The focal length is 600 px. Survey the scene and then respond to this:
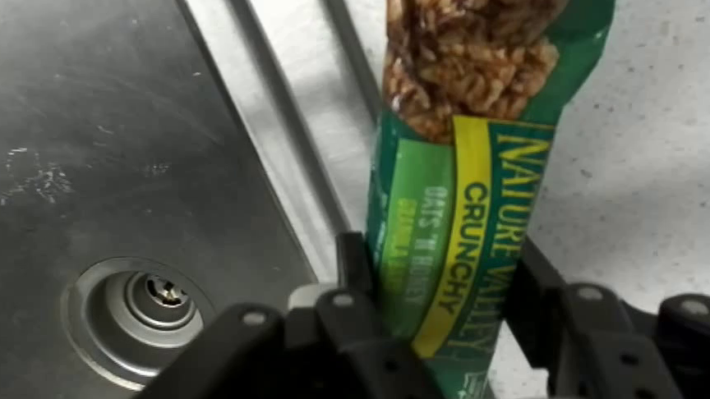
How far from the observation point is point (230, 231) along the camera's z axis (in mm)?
383

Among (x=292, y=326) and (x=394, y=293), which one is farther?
(x=394, y=293)

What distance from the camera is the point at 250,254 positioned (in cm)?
38.9

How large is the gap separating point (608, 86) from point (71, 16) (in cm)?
28.0

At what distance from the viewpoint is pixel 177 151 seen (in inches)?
14.21

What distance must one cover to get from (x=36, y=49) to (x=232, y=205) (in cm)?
14.4

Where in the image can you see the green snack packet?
(489,79)

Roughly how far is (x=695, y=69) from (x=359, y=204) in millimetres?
120

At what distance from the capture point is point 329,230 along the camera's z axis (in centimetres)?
23.3

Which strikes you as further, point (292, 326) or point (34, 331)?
point (34, 331)

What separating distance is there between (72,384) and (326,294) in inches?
15.72

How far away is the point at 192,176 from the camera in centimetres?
36.8

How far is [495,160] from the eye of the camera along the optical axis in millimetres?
131

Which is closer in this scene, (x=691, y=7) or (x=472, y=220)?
(x=472, y=220)

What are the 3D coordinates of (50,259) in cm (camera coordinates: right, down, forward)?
(-20.9, 4.1, 40.0)

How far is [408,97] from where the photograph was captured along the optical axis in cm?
12.7

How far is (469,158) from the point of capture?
0.430ft

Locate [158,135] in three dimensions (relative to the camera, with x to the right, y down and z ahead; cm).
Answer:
(-11.9, -3.9, 35.7)
